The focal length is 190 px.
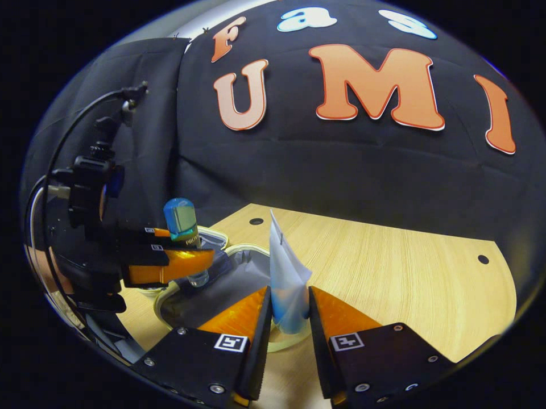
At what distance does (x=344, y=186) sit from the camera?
561 millimetres

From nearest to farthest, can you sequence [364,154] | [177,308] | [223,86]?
[177,308]
[364,154]
[223,86]

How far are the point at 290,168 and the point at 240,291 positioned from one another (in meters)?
0.471

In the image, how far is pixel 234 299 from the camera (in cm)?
34.5

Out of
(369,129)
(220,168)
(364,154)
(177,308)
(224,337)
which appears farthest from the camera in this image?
(220,168)

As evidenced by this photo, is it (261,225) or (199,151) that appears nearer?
(261,225)

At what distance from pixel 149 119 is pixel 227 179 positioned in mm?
565

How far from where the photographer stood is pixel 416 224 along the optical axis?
0.480m

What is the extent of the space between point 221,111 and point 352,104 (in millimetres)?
523

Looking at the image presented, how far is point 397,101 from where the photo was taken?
1.072 feet

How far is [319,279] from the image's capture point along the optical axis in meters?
0.397

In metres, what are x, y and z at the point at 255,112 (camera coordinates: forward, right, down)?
(0.587, -0.069, -0.376)

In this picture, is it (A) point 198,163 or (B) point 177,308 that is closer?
(B) point 177,308

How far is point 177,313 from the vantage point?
0.290 meters

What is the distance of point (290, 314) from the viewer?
0.103 meters

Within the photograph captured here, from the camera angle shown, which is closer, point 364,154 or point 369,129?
point 369,129

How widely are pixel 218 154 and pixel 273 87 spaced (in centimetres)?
41.7

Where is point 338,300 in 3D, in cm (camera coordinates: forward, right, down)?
(10.9, 4.6, 7.8)

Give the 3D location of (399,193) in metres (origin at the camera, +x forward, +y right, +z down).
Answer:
(0.468, 0.387, -0.040)

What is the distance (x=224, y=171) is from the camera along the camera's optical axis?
813mm

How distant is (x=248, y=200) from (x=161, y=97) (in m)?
0.792

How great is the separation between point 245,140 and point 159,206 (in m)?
0.590

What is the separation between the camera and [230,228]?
67.5 centimetres
